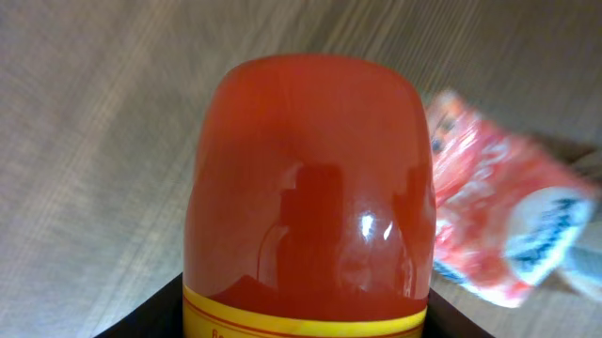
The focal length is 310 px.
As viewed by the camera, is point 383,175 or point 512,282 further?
point 512,282

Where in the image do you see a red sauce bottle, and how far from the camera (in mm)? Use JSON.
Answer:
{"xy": [310, 189], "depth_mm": 62}

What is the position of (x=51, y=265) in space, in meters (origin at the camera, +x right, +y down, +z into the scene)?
(-0.105, 0.041, 0.128)

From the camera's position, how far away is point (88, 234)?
129 millimetres

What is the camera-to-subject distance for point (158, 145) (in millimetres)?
131

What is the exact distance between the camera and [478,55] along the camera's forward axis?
0.14 metres

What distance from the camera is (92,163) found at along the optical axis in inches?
5.10

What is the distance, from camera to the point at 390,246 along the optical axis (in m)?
0.06

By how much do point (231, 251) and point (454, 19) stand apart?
0.14 metres

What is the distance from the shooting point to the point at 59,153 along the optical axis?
12.9cm

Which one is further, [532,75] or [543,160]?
[532,75]

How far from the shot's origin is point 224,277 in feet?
0.21

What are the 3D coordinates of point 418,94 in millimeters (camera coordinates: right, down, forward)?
(53, -33, 134)

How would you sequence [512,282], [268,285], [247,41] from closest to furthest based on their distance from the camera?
[268,285]
[512,282]
[247,41]

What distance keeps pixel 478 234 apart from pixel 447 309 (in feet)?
0.19

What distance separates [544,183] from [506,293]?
0.139ft

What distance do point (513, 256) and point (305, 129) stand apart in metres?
0.10

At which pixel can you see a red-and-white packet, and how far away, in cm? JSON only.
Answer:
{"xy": [508, 225], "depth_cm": 11.0}

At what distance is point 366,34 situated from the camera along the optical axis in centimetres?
13.6
